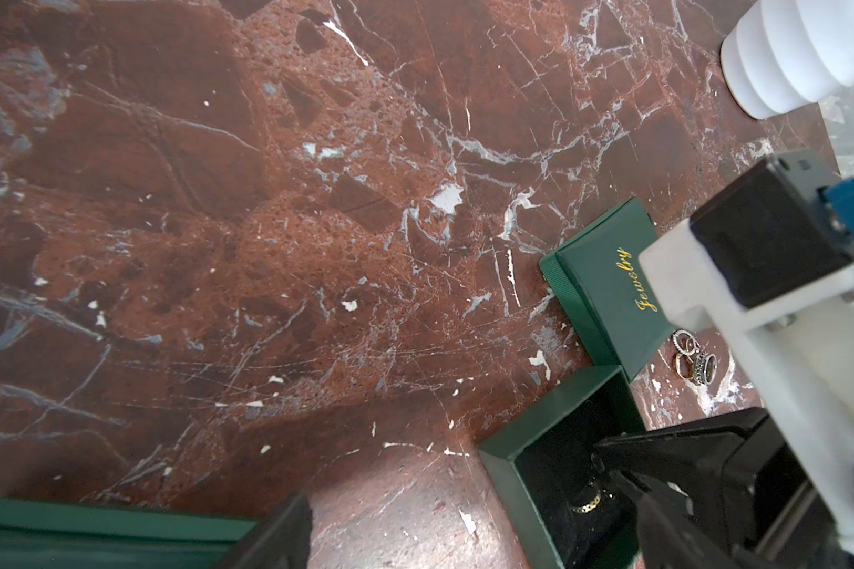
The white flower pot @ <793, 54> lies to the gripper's right.
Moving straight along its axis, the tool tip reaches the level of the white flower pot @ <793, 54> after 0.310 m.
